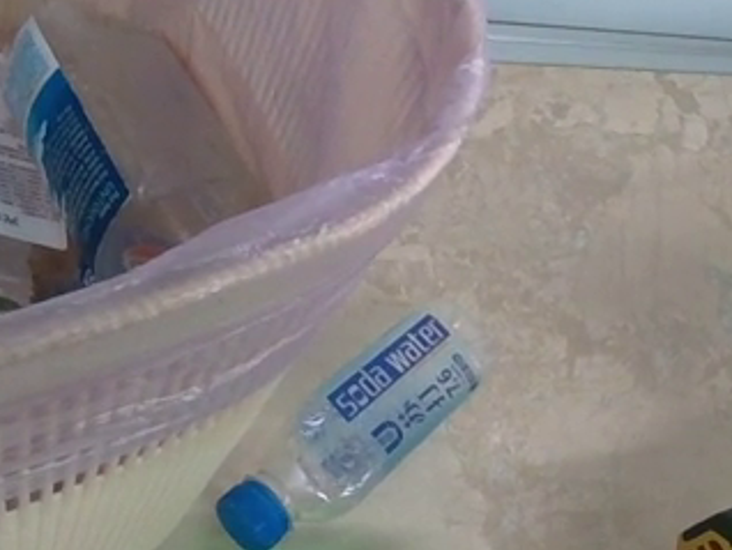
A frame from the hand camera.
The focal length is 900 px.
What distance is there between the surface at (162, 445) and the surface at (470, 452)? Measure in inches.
About 11.4 in
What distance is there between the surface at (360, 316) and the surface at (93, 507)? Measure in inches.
About 11.0 in
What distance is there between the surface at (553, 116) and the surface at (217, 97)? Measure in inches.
About 15.2 in
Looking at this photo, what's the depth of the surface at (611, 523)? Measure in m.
About 0.493 m
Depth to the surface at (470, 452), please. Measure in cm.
About 49.0 cm
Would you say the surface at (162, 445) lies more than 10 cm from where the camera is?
Yep
